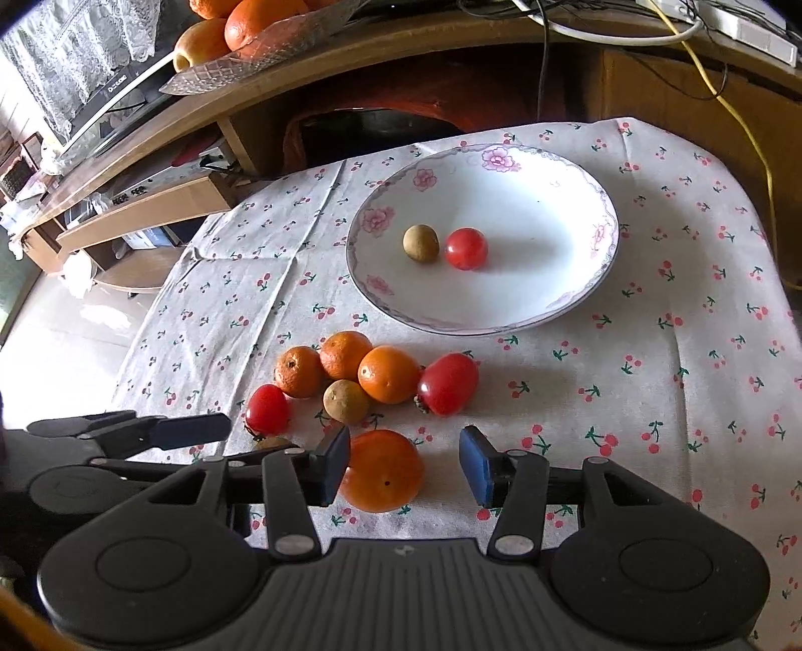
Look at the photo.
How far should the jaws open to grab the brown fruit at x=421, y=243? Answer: 2.4 cm
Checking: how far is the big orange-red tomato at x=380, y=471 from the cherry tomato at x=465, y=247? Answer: 14.5 cm
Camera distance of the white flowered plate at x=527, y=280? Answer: 22.4 cm
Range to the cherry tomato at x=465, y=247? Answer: 22.6 cm
